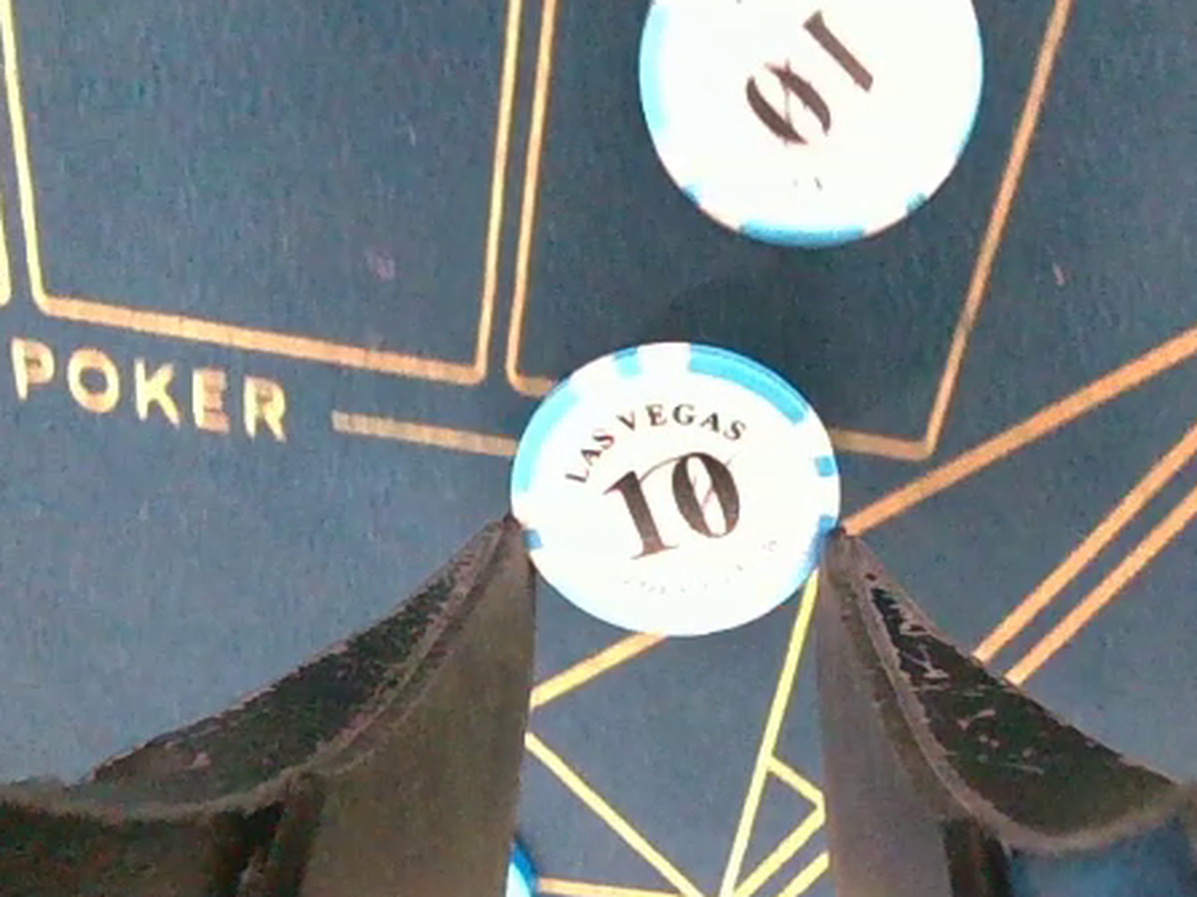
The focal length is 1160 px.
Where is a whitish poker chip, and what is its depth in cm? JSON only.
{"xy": [807, 44], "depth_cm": 13.4}
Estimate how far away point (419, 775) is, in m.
0.09
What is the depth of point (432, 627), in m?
0.10
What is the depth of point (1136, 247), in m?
0.15
